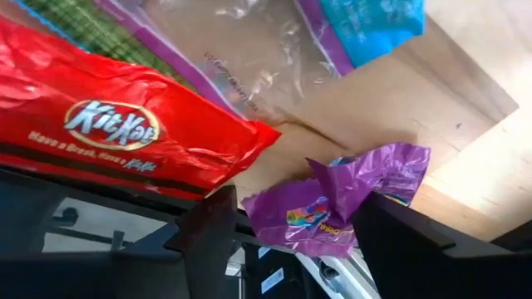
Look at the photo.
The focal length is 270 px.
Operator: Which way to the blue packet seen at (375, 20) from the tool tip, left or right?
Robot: Right
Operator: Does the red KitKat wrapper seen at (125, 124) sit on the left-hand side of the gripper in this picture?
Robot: Yes
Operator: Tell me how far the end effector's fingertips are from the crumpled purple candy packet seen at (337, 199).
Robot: 0.9 inches
